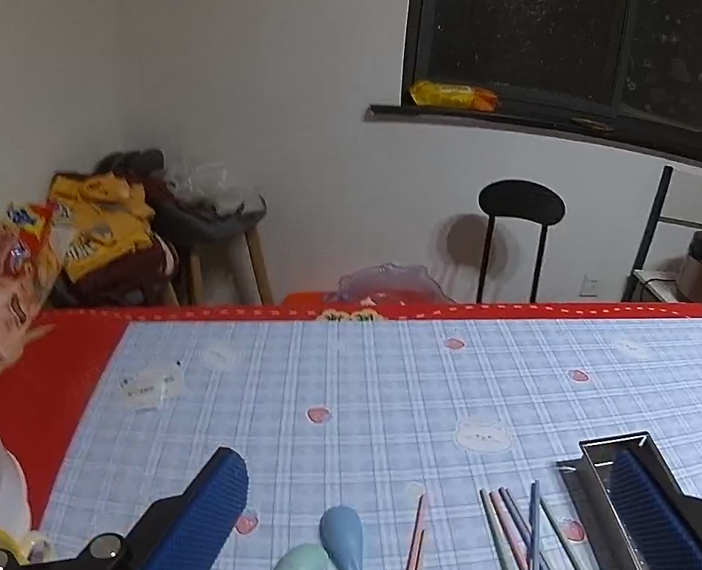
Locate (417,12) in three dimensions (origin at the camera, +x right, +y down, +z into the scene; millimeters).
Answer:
(160, -809, 1160)

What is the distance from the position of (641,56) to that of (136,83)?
64.67 inches

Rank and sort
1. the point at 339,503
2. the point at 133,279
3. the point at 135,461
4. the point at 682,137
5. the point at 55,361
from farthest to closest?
1. the point at 682,137
2. the point at 133,279
3. the point at 55,361
4. the point at 135,461
5. the point at 339,503

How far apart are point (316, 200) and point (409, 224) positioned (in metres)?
0.30

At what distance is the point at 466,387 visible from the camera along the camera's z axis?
0.55m

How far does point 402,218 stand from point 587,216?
0.65 meters

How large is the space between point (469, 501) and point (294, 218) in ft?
3.63

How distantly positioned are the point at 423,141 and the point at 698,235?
1001mm

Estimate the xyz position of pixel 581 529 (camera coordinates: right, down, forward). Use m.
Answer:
(0.221, 0.242, 0.358)

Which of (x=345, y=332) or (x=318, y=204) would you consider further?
(x=318, y=204)

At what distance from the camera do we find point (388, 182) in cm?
134.1

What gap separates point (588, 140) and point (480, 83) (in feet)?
1.29

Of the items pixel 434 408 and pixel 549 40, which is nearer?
pixel 434 408

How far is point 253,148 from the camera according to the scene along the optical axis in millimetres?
1275

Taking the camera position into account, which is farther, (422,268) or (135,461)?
(422,268)

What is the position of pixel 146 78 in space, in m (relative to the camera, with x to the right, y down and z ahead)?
(-0.625, -0.611, 1.147)

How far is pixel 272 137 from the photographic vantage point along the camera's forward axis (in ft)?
4.14

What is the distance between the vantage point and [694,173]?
1.29 meters

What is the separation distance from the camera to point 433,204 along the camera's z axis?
1.38 m

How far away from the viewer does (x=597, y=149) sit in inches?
50.21

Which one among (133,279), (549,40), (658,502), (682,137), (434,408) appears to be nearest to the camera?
(658,502)

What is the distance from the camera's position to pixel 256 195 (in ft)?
3.74

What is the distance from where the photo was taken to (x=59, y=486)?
0.40 m
